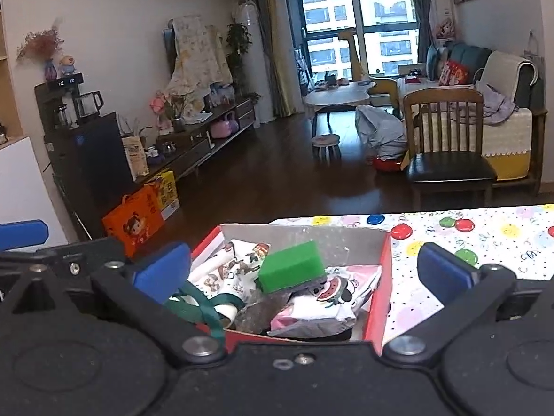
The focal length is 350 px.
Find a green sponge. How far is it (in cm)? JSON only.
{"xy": [288, 268], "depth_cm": 33.8}
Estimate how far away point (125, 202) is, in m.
2.074
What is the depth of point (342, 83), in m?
4.208
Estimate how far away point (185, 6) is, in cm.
351.8
